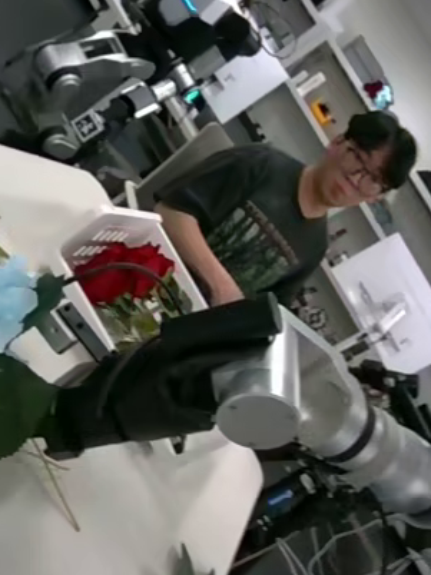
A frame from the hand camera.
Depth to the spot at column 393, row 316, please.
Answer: 294.7 centimeters
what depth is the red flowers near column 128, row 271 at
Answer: 80.4 centimeters
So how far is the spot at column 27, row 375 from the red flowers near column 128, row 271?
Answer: 37.7 centimeters
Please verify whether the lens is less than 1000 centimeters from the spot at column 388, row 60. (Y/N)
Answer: Y
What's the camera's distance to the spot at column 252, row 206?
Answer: 140.6 centimeters
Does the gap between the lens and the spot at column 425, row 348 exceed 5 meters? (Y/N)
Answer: N
